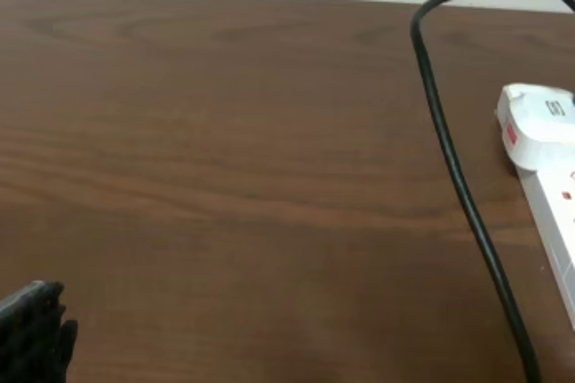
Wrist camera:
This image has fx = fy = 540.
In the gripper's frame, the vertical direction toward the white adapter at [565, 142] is down.
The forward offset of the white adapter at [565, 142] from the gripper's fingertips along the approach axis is 216 millimetres.
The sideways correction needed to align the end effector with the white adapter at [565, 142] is 150 millimetres to the right.
